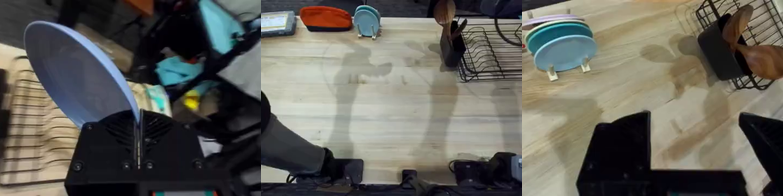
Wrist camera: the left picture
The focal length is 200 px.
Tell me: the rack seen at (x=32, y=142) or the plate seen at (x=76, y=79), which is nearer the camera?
plate

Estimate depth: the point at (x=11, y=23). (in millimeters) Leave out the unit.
1517

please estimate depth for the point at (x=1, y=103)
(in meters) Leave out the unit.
0.465

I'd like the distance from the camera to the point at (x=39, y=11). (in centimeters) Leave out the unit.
168.8

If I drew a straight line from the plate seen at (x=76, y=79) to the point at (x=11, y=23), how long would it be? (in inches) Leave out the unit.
63.9

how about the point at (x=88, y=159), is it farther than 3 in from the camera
yes

